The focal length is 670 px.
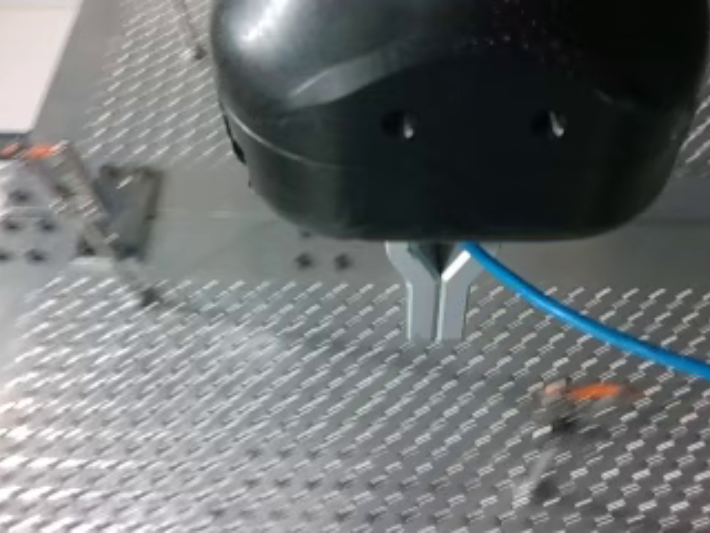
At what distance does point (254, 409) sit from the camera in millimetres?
470

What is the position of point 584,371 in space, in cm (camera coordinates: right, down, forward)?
(16.4, 7.5, 47.4)

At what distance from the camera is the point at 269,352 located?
1.627 ft

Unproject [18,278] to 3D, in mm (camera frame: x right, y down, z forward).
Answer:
(-263, 10, 542)

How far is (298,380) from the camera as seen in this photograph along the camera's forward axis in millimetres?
481

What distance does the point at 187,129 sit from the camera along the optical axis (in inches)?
24.78

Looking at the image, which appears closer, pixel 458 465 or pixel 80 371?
pixel 458 465

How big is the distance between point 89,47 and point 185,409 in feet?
1.35

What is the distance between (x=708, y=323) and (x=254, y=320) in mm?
340

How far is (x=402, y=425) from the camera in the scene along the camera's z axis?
0.46 m

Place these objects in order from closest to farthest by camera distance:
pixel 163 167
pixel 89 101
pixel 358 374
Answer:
pixel 358 374 → pixel 163 167 → pixel 89 101

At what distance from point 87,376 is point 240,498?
148 mm

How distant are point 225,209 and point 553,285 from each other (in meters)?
0.28

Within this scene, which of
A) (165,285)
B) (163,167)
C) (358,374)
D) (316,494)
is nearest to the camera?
(316,494)

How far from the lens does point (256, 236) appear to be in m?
0.56

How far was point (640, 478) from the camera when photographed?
1.404 feet

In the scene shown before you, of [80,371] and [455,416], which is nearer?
[455,416]

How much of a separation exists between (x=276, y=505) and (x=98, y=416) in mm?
142

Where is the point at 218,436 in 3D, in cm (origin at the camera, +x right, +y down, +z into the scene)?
(-9.3, 11.5, 46.0)

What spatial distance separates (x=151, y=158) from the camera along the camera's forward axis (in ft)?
2.00

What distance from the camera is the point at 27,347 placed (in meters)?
0.51

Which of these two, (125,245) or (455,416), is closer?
(455,416)

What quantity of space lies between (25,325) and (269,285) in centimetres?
18.3
